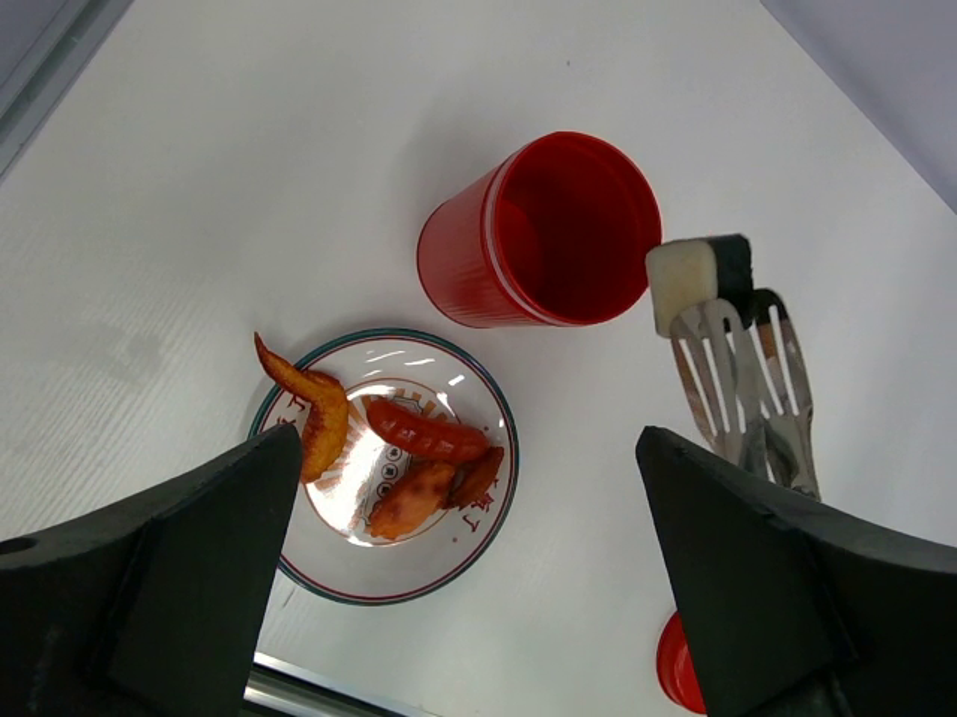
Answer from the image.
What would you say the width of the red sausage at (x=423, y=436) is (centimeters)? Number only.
2.8
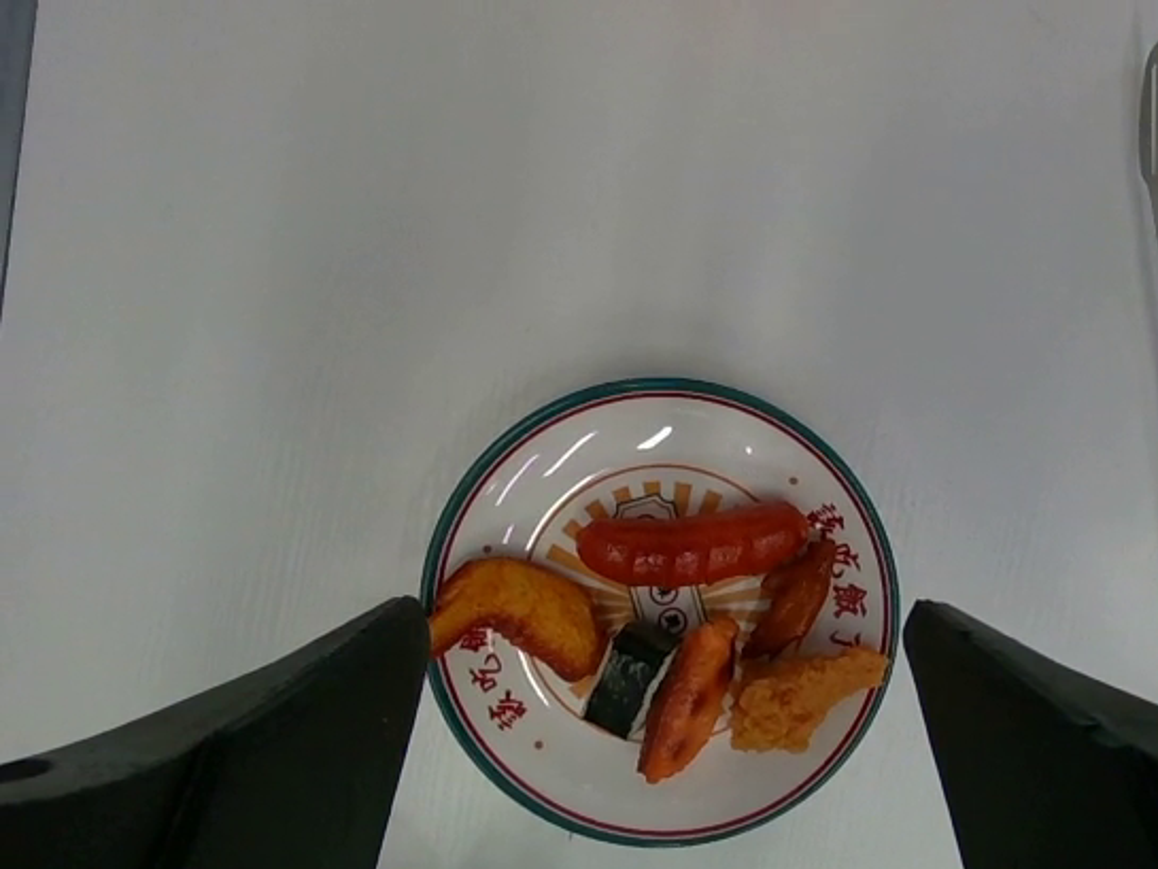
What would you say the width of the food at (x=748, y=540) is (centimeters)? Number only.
2.8
